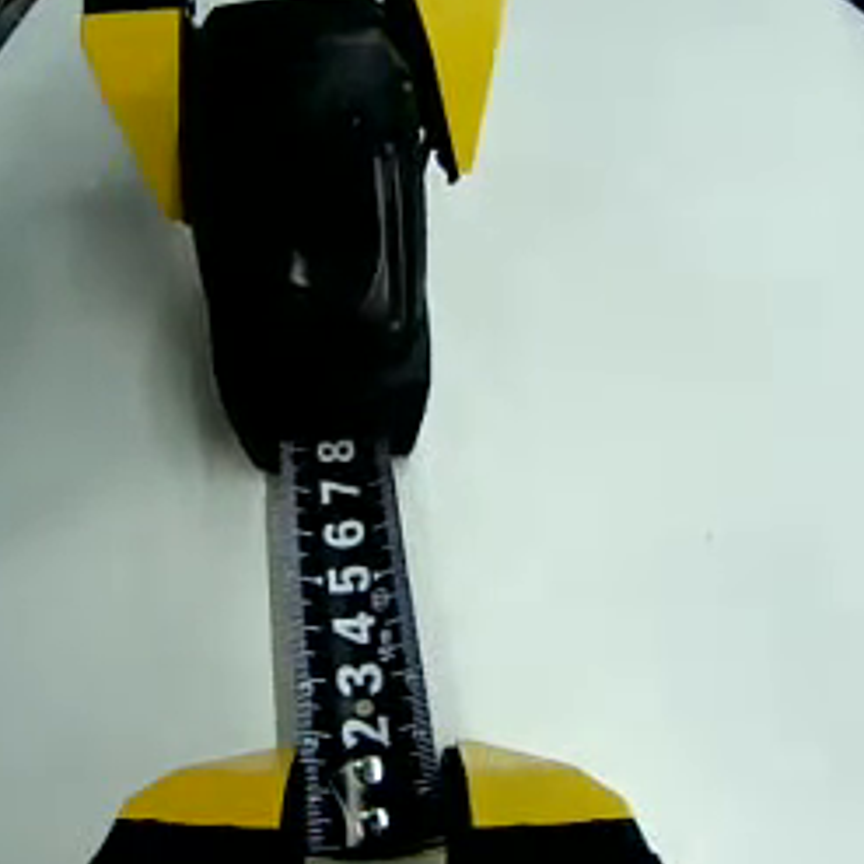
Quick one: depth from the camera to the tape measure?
129mm from the camera.
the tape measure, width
25mm
